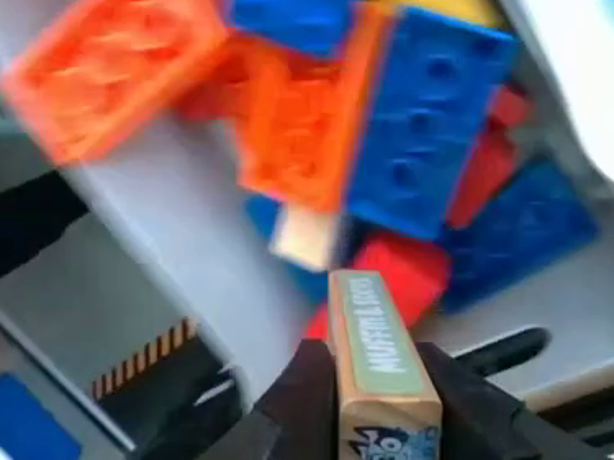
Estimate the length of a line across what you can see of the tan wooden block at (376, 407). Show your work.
True size ≈ 1.5 cm
Edge pixels: (337, 409), (440, 405)
Size in pixels = √((440 - 337)² + (409 - 405)²) = 103 px
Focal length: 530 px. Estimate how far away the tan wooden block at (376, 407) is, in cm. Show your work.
Depth = focal length · true size / size in pixels = 530 · 1.5 / 103 = 7.7 cm
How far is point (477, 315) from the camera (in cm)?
21.3
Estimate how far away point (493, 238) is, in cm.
20.1
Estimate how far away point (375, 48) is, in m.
0.161
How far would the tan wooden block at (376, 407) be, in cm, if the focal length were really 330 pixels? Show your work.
Depth = focal length · true size / size in pixels = 330 · 1.5 / 103 = 4.8 cm
